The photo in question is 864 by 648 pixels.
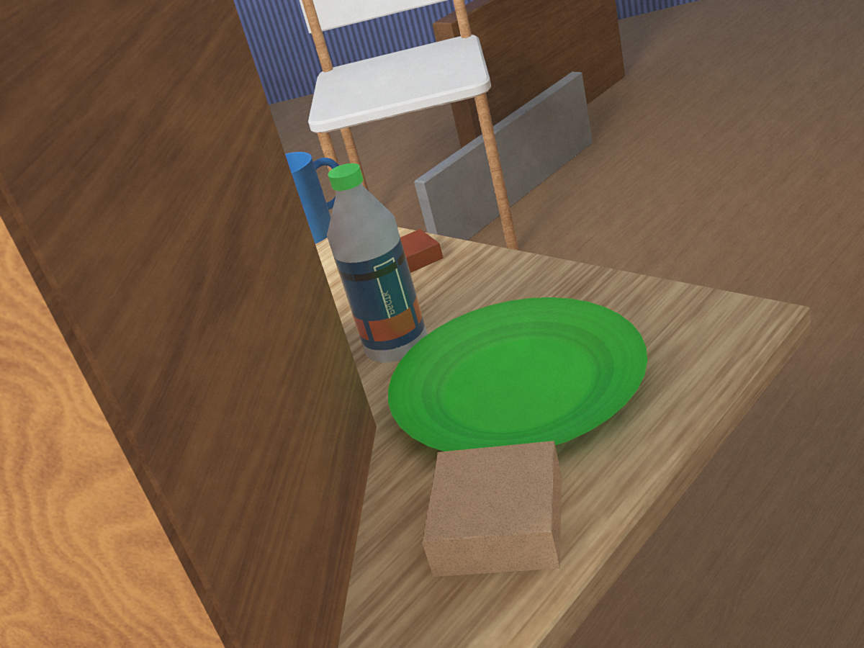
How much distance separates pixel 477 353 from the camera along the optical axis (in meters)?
0.938

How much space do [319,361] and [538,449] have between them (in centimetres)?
18.1

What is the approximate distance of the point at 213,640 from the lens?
50.9 cm

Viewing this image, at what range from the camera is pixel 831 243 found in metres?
2.183

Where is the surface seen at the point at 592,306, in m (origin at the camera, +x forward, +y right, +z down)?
(0.932, 0.154, -0.017)

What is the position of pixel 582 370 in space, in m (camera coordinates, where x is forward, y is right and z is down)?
(0.876, 0.135, 0.042)

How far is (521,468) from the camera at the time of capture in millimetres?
734

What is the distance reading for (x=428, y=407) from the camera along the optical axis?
87.3 centimetres

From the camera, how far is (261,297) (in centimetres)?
64.1

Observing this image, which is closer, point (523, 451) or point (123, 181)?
point (123, 181)

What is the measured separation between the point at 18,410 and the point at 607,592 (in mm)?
1231

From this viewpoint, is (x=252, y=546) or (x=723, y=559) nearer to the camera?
(x=252, y=546)

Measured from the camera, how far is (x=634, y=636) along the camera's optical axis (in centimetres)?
143.1

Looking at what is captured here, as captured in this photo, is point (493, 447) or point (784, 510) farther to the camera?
point (784, 510)

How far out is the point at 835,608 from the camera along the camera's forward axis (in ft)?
4.567

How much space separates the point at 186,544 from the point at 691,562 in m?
1.195

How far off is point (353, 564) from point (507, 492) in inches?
5.26
